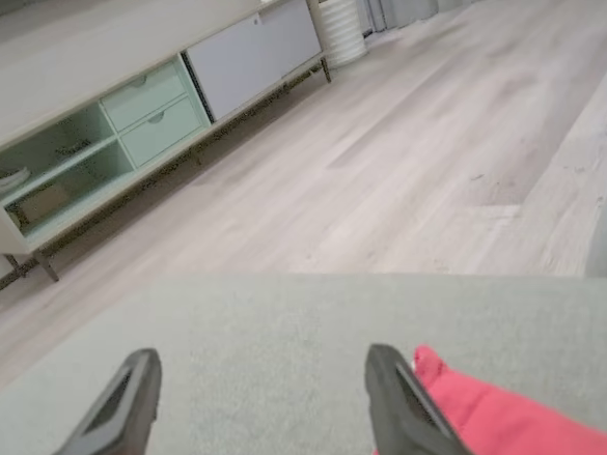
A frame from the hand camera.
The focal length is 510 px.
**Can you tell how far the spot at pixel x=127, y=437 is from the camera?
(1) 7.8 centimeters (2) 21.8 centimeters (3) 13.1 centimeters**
1

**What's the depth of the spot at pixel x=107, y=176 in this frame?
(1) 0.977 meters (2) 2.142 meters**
2

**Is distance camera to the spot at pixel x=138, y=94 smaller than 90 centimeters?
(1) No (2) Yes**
1

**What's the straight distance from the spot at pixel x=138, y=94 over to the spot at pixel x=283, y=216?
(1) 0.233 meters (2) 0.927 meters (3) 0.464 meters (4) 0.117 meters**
2

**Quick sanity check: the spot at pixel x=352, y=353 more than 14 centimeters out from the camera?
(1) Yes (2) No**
1

